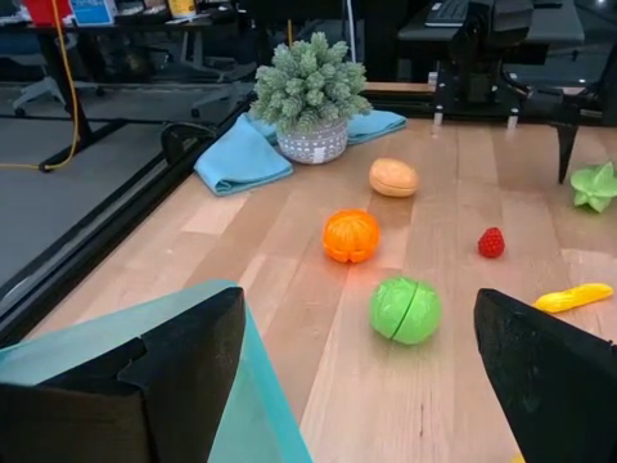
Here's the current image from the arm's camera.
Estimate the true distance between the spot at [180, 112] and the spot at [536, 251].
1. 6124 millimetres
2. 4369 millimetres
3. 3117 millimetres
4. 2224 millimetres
3
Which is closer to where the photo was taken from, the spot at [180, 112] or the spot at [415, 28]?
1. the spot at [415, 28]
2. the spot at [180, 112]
1
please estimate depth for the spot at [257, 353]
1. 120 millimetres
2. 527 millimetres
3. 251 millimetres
3
